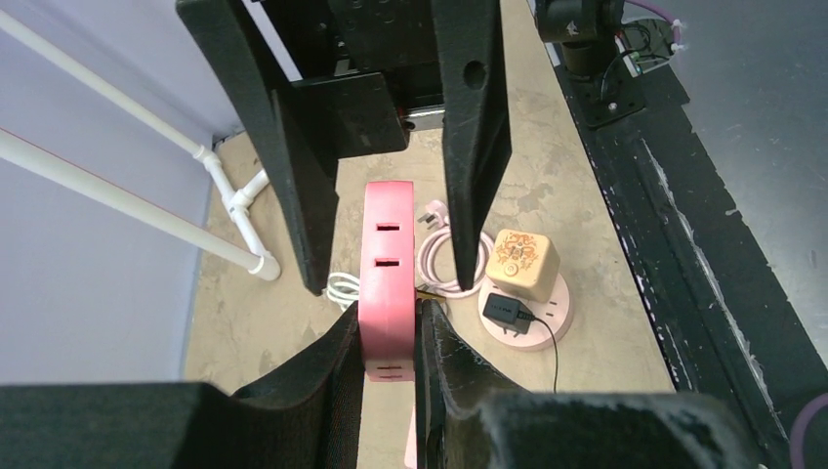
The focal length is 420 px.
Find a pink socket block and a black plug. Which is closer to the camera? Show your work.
Pink socket block: pixel (387, 271), depth ≈ 12.6 cm
Black plug: pixel (507, 312), depth ≈ 41.3 cm
Comparison: 12.6 < 41.3
Closer: pink socket block
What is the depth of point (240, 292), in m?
0.718
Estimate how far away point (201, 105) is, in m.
0.922
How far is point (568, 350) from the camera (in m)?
0.445
